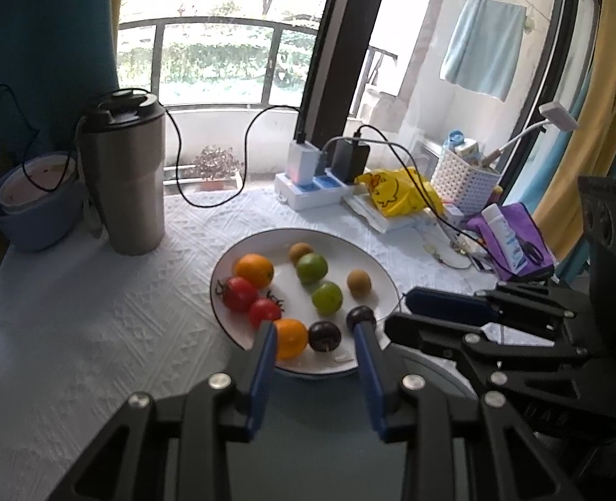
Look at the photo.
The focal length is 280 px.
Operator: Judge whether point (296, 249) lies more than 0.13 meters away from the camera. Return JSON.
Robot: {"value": true}
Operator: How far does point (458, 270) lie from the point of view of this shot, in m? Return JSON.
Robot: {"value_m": 0.357}
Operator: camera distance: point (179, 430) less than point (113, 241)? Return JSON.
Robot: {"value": true}
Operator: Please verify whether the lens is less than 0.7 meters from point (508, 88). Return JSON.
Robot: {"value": false}
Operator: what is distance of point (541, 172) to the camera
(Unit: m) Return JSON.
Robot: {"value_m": 0.835}
